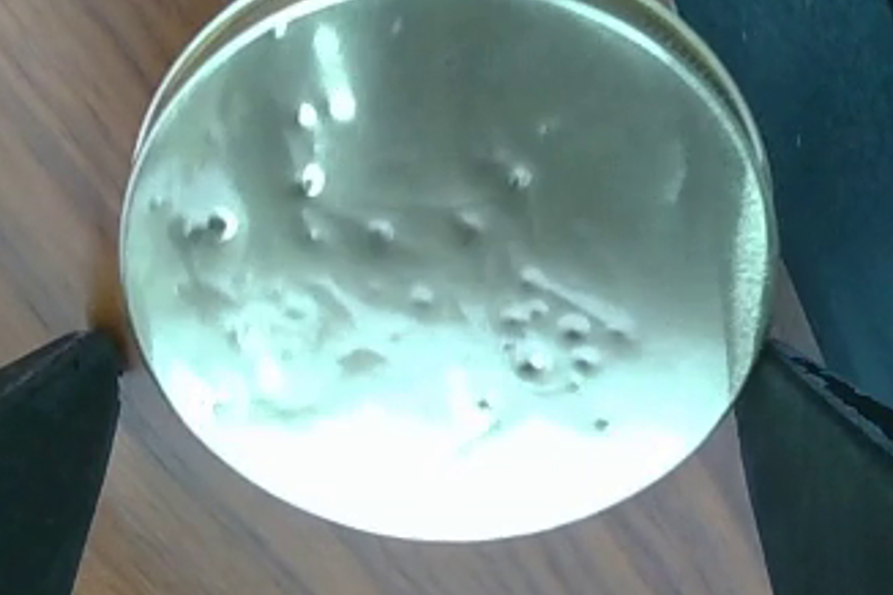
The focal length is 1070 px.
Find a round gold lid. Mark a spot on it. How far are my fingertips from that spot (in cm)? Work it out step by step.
Where the fingertips would meet: pixel (425, 359), depth ≈ 14.8 cm
Round gold lid: pixel (451, 244), depth ≈ 11.9 cm
Forward = object depth - fingertip depth = 11.9 - 14.8 = -2.9 cm
Right of the fingertips ≈ 0.5 cm
Down from the fingertips ≈ -1.8 cm
Distance = sqrt(forward^2 + right^2 + down^2) = sqrt((-2.9)^2 + 0.5^2 + (-1.8)^2) = 3.4 cm
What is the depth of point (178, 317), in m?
0.125
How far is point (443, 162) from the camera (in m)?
0.115
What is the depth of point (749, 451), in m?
0.141
